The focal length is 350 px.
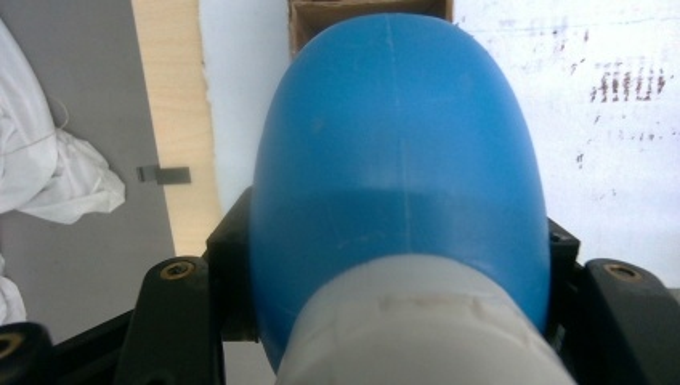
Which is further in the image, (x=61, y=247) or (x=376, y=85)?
(x=61, y=247)

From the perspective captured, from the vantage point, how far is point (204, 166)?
1.415ft

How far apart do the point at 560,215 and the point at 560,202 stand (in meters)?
0.02

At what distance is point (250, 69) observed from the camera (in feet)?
1.27

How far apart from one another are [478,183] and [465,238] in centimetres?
1.1

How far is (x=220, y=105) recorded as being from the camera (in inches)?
15.76

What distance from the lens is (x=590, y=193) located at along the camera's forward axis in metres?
0.39

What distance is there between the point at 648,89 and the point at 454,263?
0.44m

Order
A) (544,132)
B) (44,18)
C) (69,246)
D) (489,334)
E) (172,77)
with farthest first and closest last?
(69,246) > (44,18) > (172,77) > (544,132) > (489,334)

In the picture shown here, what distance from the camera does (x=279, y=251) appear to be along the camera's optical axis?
69 millimetres

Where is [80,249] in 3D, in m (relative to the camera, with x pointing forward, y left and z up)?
(1.187, 0.892, -0.195)

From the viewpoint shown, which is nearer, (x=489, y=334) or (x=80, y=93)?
(x=489, y=334)

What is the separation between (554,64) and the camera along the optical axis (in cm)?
36.0

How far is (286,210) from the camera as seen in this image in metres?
0.07

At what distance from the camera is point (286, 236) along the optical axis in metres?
0.07

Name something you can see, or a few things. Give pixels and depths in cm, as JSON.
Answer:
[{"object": "bottle", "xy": [401, 185], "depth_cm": 6.4}]

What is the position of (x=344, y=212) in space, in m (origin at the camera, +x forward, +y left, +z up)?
(0.065, -0.001, -0.004)
